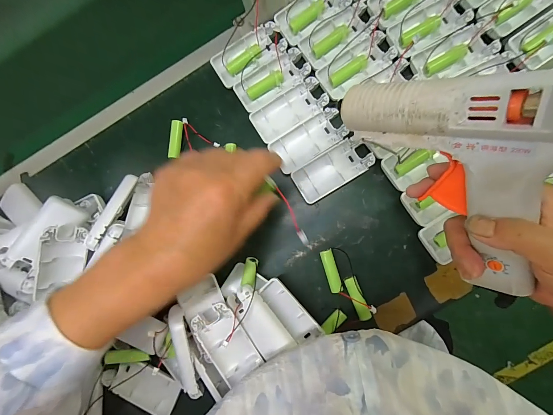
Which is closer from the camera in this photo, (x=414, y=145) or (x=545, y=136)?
(x=545, y=136)

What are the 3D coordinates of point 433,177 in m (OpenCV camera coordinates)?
(0.134, -0.025, 0.229)

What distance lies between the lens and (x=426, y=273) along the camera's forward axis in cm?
31.3

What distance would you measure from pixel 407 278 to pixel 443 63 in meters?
0.255

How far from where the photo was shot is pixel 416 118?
0.195 meters

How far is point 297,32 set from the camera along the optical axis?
0.341 m

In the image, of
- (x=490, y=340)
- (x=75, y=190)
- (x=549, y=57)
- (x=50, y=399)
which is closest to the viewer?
(x=50, y=399)

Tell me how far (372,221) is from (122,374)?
1.179 feet

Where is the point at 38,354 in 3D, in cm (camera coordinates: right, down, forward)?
(-15.3, 9.5, 17.4)

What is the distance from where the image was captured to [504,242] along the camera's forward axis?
7.16 inches

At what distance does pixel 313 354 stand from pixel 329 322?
3.70 inches

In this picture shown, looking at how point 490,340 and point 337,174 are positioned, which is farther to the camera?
point 490,340

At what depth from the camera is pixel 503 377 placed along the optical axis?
93.9 cm

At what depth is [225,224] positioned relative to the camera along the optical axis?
191 millimetres

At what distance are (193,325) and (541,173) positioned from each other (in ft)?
1.038

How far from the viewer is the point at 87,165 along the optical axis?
372 mm

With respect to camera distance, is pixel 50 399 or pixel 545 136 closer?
pixel 545 136

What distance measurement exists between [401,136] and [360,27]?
7.81 inches

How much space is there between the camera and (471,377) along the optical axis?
20.2 cm

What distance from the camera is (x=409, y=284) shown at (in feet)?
1.031

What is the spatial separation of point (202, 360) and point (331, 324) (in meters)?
0.149

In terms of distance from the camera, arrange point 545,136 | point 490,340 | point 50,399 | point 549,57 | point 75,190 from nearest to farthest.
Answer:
point 545,136, point 50,399, point 549,57, point 75,190, point 490,340

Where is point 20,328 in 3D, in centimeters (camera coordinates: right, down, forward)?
(-17.3, 8.1, 18.1)
